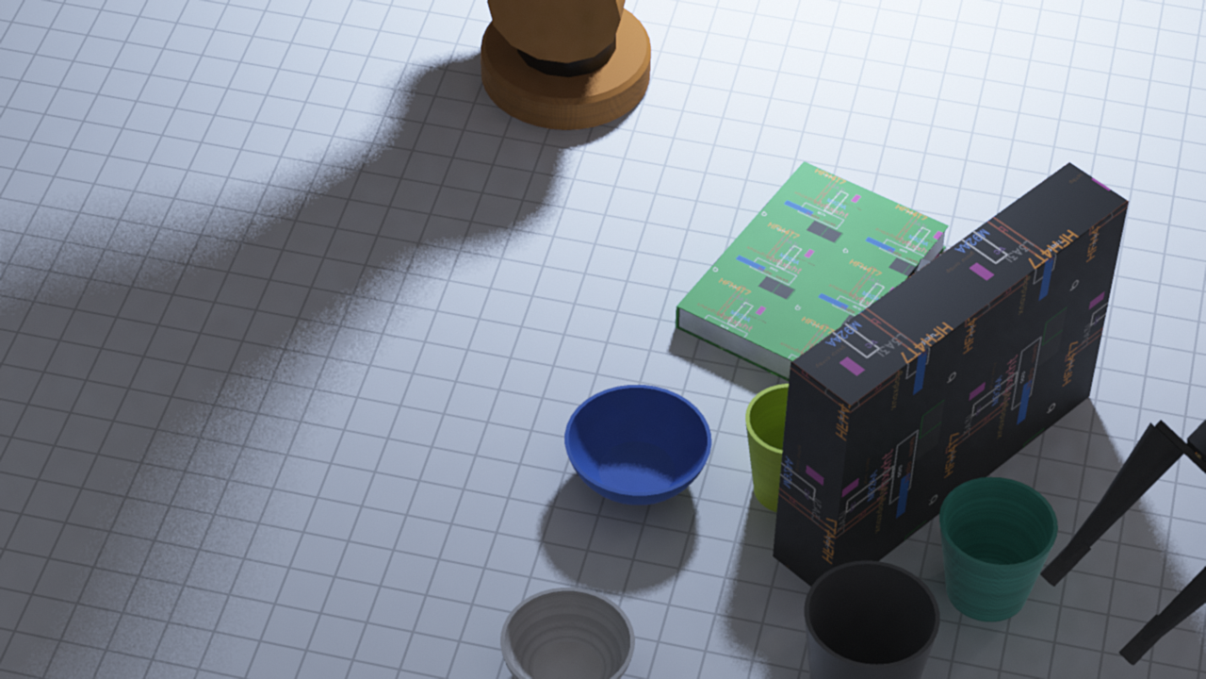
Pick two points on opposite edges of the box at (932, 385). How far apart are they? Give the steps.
Physical span ≈ 31.3 cm
Edges: (777, 506), (1121, 238)
Span in pixels = √((1121 − 777)² + (506 − 238)²) = 436 px
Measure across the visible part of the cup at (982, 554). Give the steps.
Physical span ≈ 9.9 cm
Edges: (957, 608), (1018, 481)
Span in pixels = √((1018 − 957)² + (608 − 481)²) = 141 px
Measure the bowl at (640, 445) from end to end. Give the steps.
Physical span ≈ 10.6 cm
Edges: (565, 445), (710, 445)
Span in pixels = 710 − 565 = 145 px
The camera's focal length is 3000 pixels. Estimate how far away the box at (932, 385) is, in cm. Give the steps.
Depth = focal length × physical span / span in pixels = 3000 × 31.3 / 436 = 215.4 cm
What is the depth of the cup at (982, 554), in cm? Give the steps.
Depth = focal length × physical span / span in pixels = 3000 × 9.9 / 141 = 210.6 cm
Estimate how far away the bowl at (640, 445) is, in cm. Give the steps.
Depth = focal length × physical span / span in pixels = 3000 × 10.6 / 145 = 219.3 cm
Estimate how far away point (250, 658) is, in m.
2.085
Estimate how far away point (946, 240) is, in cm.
237.8
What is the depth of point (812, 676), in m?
2.008
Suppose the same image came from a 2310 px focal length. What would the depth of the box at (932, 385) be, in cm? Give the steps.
Depth = focal length × physical span / span in pixels = 2310 × 31.3 / 436 = 165.8 cm
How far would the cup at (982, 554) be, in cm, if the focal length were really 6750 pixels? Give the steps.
Depth = focal length × physical span / span in pixels = 6750 × 9.9 / 141 = 473.9 cm
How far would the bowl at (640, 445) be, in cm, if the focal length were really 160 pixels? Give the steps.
Depth = focal length × physical span / span in pixels = 160 × 10.6 / 145 = 11.7 cm
